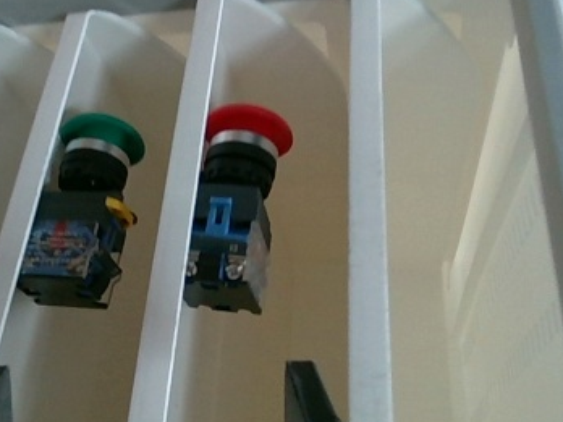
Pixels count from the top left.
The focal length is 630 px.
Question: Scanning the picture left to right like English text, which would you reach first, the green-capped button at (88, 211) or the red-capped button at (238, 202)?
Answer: the green-capped button

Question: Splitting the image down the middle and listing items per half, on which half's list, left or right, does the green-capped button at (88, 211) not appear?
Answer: right

